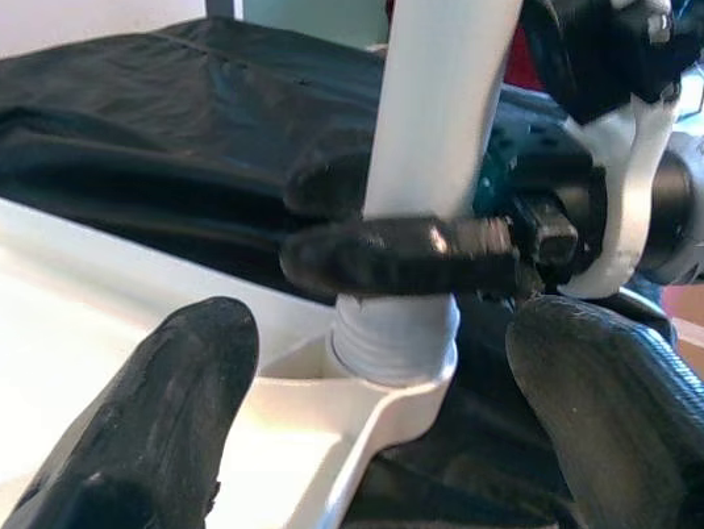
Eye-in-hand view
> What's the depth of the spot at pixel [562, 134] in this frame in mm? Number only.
180
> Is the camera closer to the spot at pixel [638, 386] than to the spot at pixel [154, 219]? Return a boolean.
True
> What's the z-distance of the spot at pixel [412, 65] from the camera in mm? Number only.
152
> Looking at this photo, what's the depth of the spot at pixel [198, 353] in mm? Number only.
76
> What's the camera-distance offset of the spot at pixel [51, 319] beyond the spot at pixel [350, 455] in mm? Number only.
61
